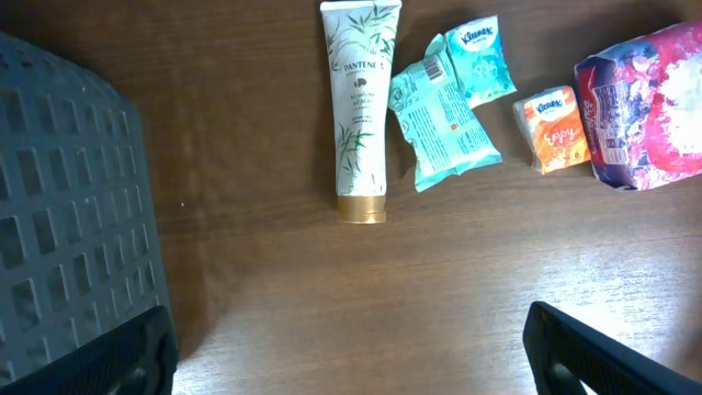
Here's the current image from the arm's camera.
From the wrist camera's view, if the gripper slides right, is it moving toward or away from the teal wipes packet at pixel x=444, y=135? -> toward
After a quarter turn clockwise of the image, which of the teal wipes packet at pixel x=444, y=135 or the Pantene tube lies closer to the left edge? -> the teal wipes packet
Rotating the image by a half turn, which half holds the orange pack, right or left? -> left
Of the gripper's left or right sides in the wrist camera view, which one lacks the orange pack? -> left
